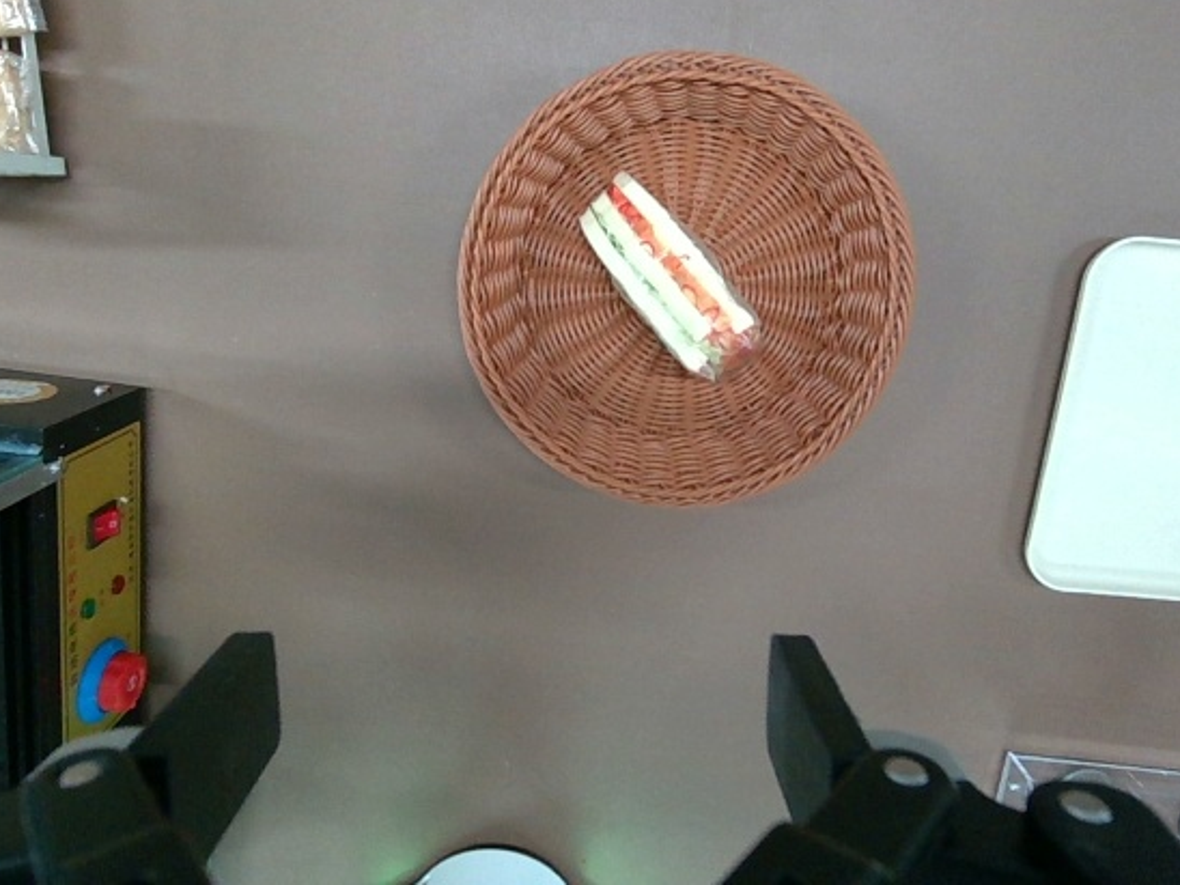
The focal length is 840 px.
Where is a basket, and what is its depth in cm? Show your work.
Location: (746, 151)
Endpoints: (459, 278), (911, 278)
Size in the image = 911 − 459 = 452 px
True size ≈ 29.0 cm
Depth = focal length × true size ÷ size in the image = 840 × 29.0 ÷ 452 = 53.9 cm
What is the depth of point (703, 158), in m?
0.560
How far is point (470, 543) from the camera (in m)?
0.638
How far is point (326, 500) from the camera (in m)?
0.633
